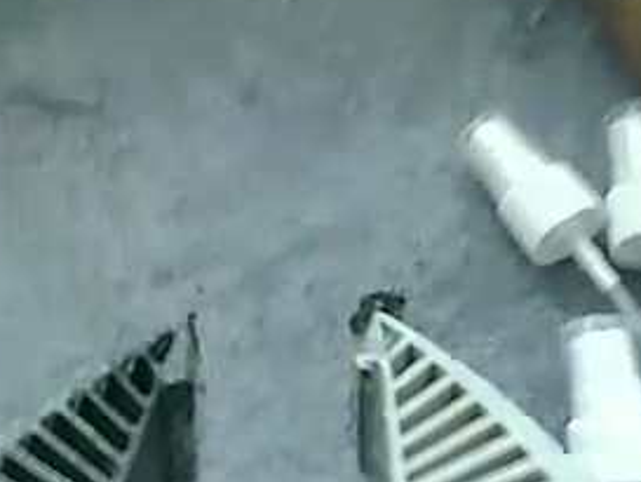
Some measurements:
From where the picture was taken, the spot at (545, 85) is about 0.310 m away.
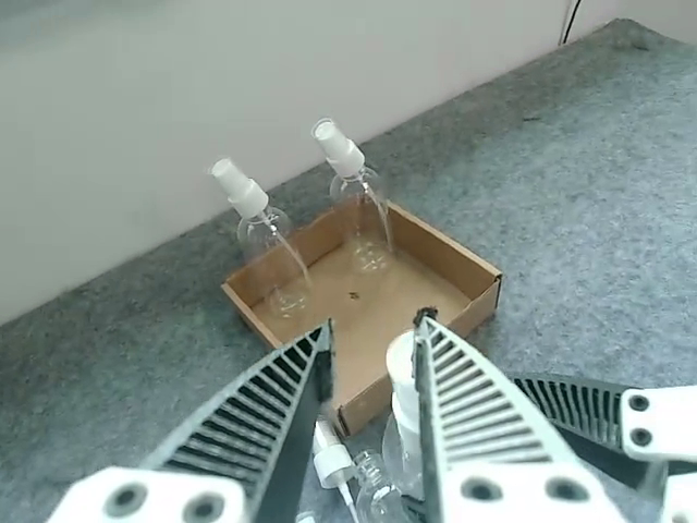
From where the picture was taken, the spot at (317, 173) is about 0.504 m away.
